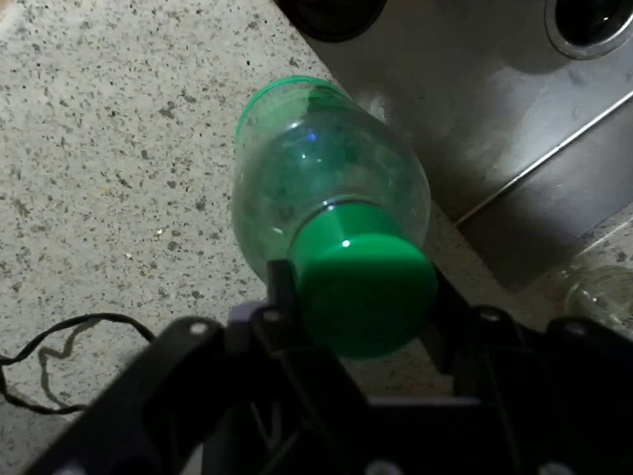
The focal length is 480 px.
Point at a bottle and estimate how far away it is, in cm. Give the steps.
Position in the image: (323, 158)
Endpoints: (233, 223), (430, 210)
Size in the image = √((430 - 233)² + (223 - 210)²) = 197 px
Actual size ≈ 7.9 cm
Distance from the camera = focal length · actual size / size in the image = 480 · 7.9 / 197 = 19.2 cm
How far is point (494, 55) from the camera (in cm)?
53.2
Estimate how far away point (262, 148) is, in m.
0.20
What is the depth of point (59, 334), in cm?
46.4
